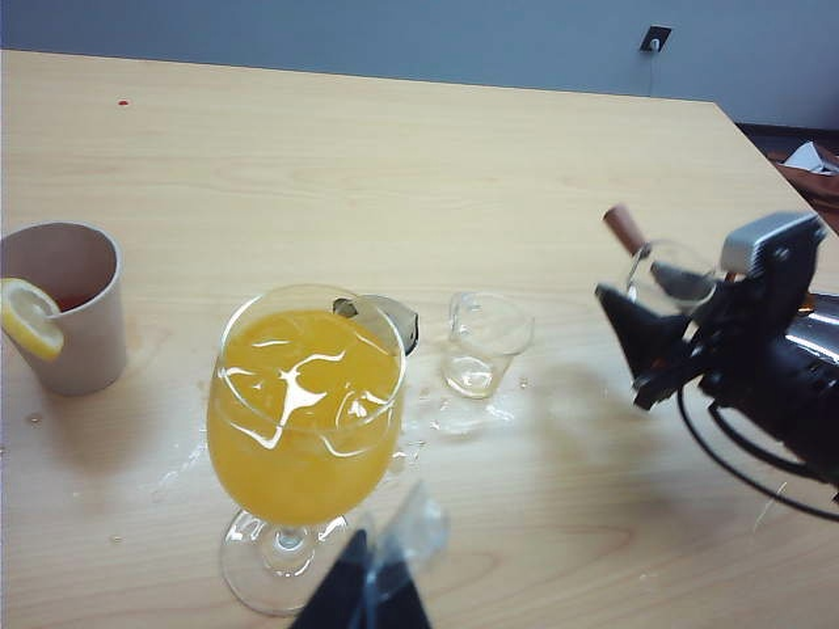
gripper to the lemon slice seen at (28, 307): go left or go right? It's left for the lemon slice seen at (28, 307).
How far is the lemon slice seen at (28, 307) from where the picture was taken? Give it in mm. The camera is 304mm from the lemon slice seen at (28, 307).
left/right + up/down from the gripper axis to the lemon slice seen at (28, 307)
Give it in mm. To line the gripper up with the lemon slice seen at (28, 307) in its own frame, it should move 197mm to the left and 64mm down.
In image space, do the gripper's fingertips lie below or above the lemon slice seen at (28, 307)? The gripper's fingertips appear below the lemon slice seen at (28, 307) in the image.
